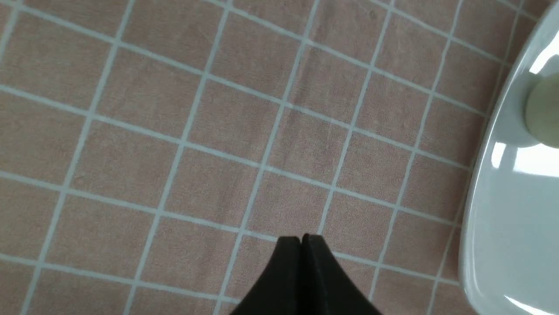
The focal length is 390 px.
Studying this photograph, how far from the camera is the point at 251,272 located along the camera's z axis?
234 millimetres

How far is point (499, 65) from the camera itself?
0.28 meters

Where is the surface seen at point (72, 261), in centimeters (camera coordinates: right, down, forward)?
(-10.9, 5.1, 20.6)

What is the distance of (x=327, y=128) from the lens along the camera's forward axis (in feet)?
0.80

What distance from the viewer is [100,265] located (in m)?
0.21

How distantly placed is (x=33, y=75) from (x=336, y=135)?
16.7 cm

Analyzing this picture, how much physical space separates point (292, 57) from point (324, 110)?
0.04 metres

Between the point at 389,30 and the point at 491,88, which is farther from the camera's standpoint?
the point at 491,88

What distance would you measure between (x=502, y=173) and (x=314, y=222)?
14.0 cm

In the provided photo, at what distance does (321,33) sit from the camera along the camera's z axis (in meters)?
0.24

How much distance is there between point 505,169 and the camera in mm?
276

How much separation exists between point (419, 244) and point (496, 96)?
0.386 ft

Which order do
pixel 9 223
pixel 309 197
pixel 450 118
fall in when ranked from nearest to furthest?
1. pixel 9 223
2. pixel 309 197
3. pixel 450 118

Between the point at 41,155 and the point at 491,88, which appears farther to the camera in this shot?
the point at 491,88

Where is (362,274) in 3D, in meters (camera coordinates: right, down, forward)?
(0.053, 0.073, 0.256)

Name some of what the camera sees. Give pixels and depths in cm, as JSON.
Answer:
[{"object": "plate", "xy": [506, 227], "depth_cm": 28.0}, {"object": "plated bun", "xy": [543, 116], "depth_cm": 25.9}]

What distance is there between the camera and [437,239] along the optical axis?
10.69 inches

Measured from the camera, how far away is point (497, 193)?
0.28 meters
